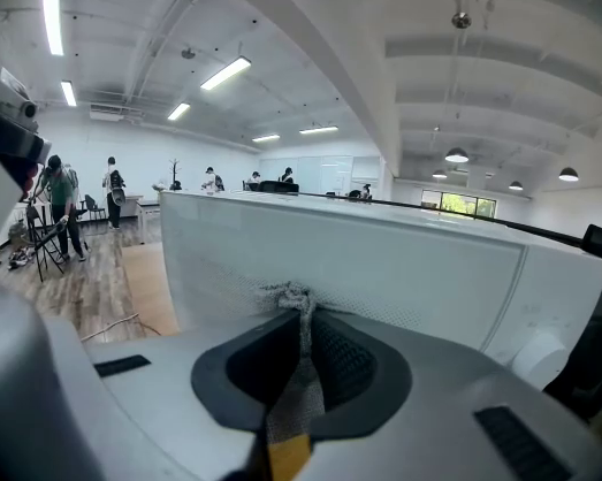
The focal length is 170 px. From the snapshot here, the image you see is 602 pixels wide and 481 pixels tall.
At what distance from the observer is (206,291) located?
0.191m

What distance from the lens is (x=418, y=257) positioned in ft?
0.276

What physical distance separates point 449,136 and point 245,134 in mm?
6852

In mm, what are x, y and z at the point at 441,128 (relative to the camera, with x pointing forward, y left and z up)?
(3419, -3893, 3066)

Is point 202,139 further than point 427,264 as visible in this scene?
Yes

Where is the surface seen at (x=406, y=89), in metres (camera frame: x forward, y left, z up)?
(2.681, -2.349, 3.363)

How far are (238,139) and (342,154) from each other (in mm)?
3844

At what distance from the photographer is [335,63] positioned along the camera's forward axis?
3.397 ft

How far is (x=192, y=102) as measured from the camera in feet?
12.528

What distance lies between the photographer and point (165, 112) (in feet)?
12.185

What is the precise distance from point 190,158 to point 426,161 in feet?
27.506

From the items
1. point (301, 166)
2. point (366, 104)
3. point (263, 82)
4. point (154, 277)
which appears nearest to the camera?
point (154, 277)

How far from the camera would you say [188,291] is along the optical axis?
217mm

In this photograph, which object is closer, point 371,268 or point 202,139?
point 371,268

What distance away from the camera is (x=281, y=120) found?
5245 millimetres

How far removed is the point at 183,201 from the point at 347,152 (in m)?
5.757

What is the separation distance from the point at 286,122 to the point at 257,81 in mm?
2285

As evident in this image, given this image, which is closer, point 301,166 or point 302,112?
point 302,112

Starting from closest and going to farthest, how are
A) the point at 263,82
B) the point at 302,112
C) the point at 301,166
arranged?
the point at 263,82 → the point at 302,112 → the point at 301,166

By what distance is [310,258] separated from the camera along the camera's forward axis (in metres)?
0.117

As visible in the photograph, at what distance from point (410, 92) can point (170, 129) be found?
6.676 m

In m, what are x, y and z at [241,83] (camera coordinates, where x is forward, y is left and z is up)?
(3.175, 1.513, 3.736)

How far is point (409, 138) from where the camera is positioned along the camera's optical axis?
4573mm
